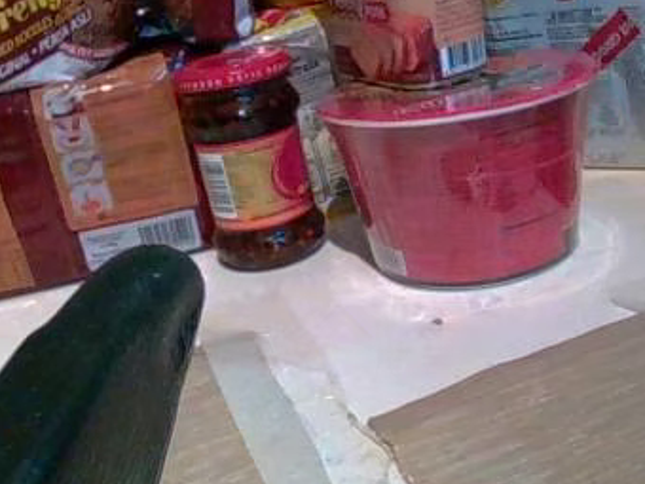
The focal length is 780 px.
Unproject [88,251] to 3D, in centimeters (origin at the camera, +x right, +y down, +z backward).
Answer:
(-12.7, 0.5, -43.5)

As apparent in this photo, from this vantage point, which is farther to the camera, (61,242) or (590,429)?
(61,242)

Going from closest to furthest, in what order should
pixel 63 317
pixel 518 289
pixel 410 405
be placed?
pixel 63 317, pixel 410 405, pixel 518 289

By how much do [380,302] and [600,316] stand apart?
9.8cm

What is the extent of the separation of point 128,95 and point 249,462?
0.731ft

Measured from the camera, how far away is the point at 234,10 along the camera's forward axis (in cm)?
41.4

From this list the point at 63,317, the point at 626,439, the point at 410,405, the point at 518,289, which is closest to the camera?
the point at 63,317

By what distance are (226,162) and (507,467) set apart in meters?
0.217

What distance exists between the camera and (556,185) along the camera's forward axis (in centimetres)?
32.8

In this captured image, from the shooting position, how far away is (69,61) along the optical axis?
1.338 ft

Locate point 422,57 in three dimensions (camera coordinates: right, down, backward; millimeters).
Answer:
(46, -84, -350)

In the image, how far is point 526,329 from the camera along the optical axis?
0.302 meters

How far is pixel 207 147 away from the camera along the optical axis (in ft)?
1.275

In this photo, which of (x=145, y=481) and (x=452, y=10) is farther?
(x=452, y=10)

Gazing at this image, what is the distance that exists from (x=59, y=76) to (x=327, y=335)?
0.201 metres

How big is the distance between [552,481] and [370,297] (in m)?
0.152

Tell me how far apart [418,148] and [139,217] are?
0.184 meters

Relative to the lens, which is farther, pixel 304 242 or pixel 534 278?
pixel 304 242

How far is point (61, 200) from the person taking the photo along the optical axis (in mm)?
421

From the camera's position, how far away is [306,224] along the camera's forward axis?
0.406 meters

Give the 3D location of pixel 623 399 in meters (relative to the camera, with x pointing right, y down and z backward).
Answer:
(0.098, 0.051, -0.245)

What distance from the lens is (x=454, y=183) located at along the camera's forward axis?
318 millimetres

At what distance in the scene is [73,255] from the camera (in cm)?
43.4
